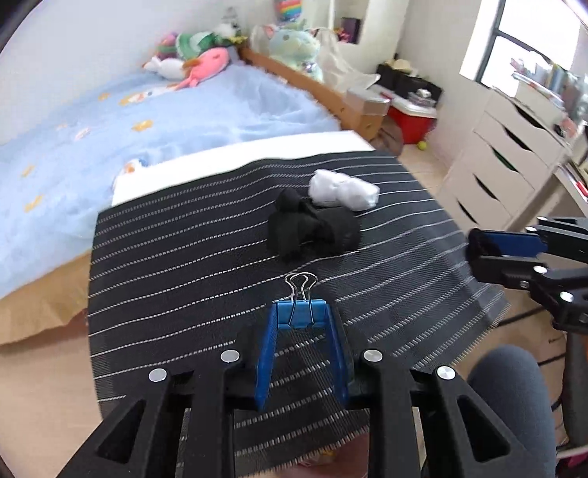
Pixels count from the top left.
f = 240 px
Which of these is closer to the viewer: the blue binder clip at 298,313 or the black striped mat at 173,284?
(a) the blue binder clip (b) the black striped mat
a
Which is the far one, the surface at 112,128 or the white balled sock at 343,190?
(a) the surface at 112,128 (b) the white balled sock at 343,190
a
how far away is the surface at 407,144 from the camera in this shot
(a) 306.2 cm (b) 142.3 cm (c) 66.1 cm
b
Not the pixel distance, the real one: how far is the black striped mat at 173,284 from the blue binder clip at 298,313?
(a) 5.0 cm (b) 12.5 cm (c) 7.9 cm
b
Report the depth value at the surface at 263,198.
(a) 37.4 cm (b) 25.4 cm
b
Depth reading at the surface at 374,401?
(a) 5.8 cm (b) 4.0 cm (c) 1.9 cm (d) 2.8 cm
a
